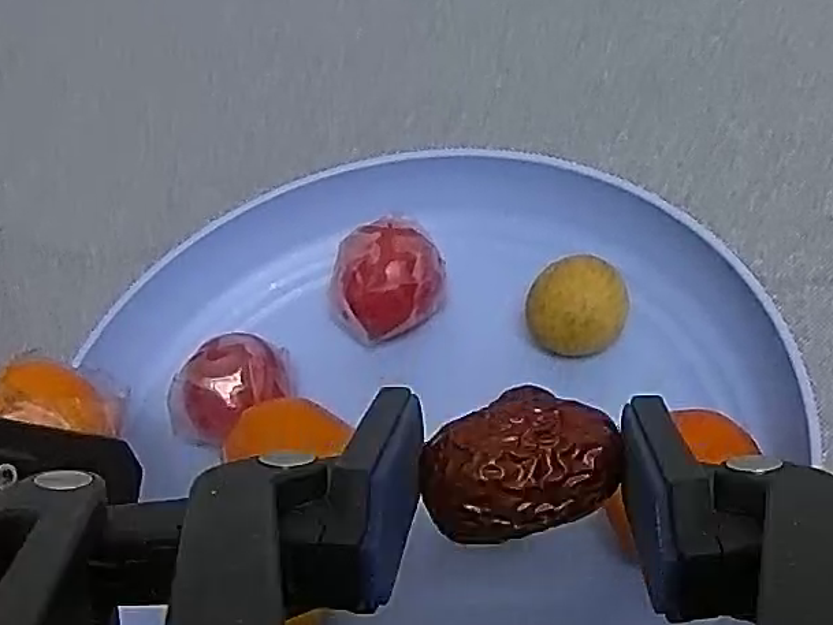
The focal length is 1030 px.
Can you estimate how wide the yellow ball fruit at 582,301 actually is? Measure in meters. 0.027
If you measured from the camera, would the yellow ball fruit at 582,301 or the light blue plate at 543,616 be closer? light blue plate
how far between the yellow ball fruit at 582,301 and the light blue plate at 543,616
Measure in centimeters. 8.0
